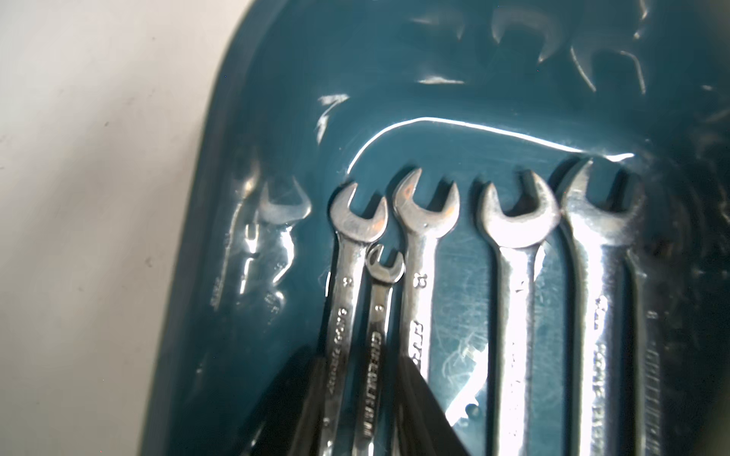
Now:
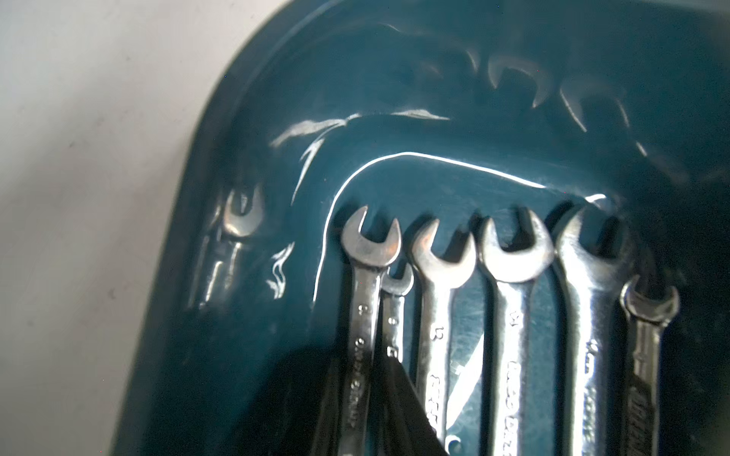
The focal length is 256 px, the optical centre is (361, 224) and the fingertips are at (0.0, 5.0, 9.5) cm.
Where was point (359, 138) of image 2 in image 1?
[371, 107]
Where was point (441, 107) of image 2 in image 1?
[451, 71]
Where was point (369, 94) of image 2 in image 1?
[374, 60]
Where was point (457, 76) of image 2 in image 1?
[464, 37]
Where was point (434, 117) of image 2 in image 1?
[446, 81]
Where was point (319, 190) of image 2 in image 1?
[334, 160]
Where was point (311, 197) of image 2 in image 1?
[327, 166]
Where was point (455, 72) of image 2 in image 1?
[462, 33]
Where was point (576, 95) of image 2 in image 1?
[588, 50]
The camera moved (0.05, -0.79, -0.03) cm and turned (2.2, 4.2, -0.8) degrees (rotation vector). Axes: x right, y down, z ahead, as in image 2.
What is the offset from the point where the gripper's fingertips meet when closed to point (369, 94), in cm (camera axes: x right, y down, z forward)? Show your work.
Same point in image 1: (374, 60)
Lens distortion: small, but non-square pixels can throw off triangulation
Depth by eye ≈ 7.8 cm
Right of the camera ≈ 0.2 cm
Down from the camera ≈ -3.7 cm
From the fingertips = (right, down, depth) - fingertips = (0.2, -3.7, 7.8) - (0.0, 5.0, 9.5) = (0.2, -8.7, -1.7) cm
Would the fingertips close on that exact spot? no
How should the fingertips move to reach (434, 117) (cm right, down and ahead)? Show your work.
Same point in image 1: (446, 81)
Lens distortion: small, but non-square pixels can throw off triangulation
Depth by eye ≈ 8.9 cm
Right of the camera ≈ 2.5 cm
Down from the camera ≈ -3.5 cm
From the fingertips = (right, down, depth) - fingertips = (2.5, -3.5, 8.9) - (0.0, 5.0, 9.5) = (2.5, -8.5, -0.6) cm
Would the fingertips close on that exact spot? no
